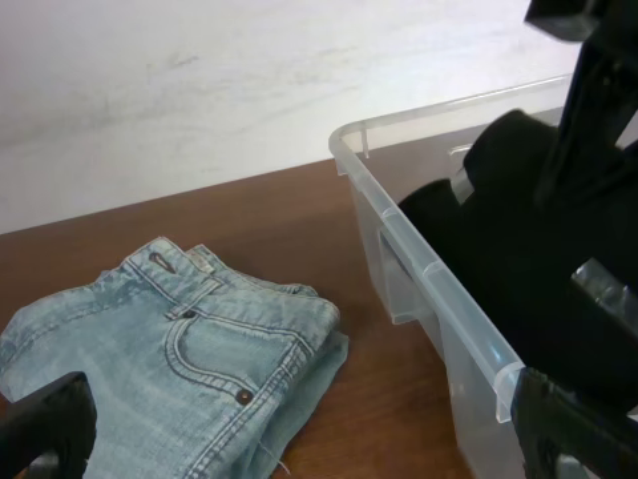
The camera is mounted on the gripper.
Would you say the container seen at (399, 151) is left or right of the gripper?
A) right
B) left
A
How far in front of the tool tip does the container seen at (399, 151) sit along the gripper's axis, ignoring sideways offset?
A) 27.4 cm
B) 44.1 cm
A
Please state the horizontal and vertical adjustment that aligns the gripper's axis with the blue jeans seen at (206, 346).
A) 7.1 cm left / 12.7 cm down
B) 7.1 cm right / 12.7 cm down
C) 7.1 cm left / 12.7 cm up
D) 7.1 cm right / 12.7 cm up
A
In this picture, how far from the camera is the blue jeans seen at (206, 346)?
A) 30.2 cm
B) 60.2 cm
A
